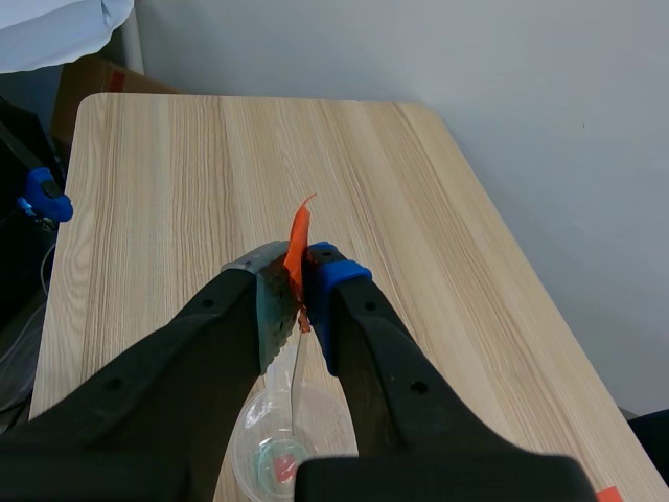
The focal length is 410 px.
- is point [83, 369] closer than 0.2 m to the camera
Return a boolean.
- False
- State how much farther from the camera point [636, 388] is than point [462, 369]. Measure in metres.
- Around 0.67 m deeper.
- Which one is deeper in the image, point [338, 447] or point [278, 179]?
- Looks like point [278, 179].
